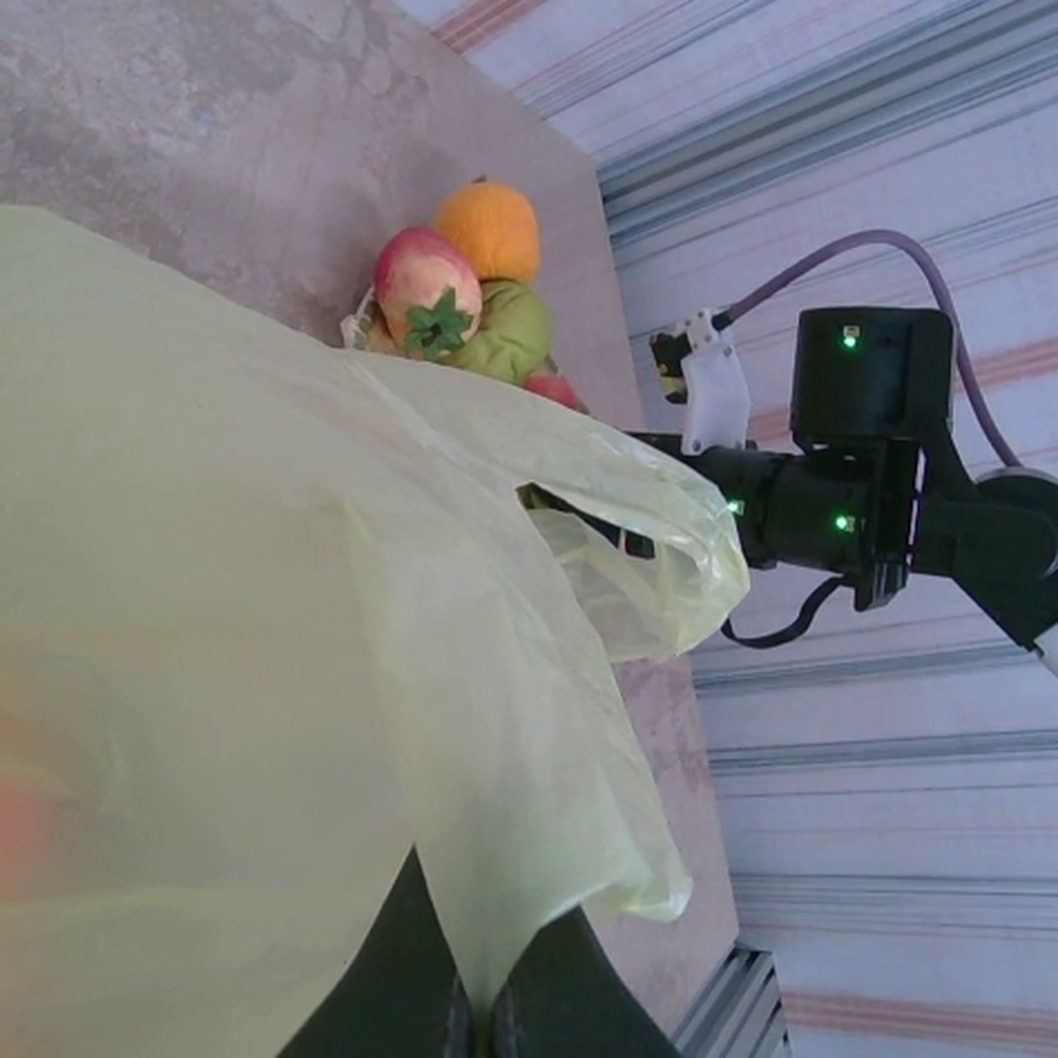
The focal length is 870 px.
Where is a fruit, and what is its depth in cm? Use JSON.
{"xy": [489, 222], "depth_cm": 47.8}
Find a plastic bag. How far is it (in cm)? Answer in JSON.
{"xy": [172, 612], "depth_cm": 30.4}
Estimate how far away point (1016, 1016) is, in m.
0.690
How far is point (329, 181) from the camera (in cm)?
46.1
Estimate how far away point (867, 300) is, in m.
0.736
